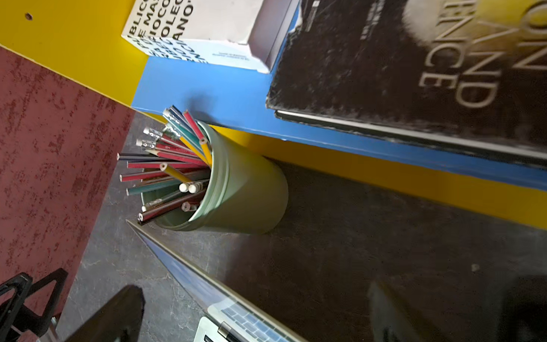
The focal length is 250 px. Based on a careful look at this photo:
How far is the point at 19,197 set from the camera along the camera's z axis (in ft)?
1.593

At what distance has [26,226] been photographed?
50.6 cm

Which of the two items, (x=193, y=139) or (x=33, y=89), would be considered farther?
(x=33, y=89)

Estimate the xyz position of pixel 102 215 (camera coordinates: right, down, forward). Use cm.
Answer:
(-40.2, 9.6, 55.9)

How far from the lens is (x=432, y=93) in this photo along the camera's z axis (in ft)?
0.467

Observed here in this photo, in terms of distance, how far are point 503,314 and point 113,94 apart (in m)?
0.465

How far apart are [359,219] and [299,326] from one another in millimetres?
138

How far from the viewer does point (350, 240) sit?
304 mm

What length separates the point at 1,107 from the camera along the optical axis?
0.431 metres

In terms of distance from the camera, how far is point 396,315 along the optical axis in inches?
3.27

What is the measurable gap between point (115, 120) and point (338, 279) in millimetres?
628

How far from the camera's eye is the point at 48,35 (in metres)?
0.242

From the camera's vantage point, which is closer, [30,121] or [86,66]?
[86,66]

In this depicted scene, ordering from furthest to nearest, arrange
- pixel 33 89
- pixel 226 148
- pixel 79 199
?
pixel 79 199
pixel 33 89
pixel 226 148

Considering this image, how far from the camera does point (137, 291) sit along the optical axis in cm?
9.4

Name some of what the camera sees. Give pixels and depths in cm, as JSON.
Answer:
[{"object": "black book", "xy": [441, 53], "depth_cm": 14.5}]

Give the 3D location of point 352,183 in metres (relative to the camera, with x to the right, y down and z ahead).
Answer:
(0.095, 0.014, 0.316)

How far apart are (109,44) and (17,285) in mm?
279
